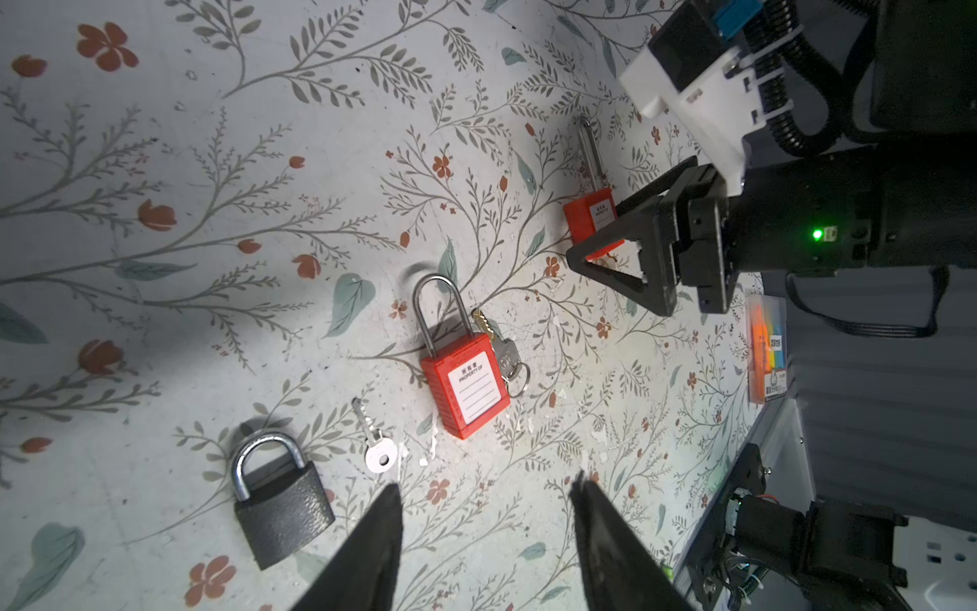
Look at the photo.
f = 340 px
If the grey padlock seen at x=283, y=512 tows the red padlock seen at x=463, y=374 behind it, which way is the pair heading in the image, right or left?
left
Suppose the small key seen at x=381, y=448 is slid to the right in the camera's view while the gripper stays still. Relative to the gripper, is the small key seen at x=381, y=448 moving away from it or toward it?
toward it
If the gripper shifted slightly left, as seen from its camera, would its distance to the small key seen at x=381, y=448 become smaller or larger?
smaller
Which side of the grey padlock seen at x=283, y=512 is the inner side, facing the red padlock seen at x=463, y=374, in the image, right or left?
right
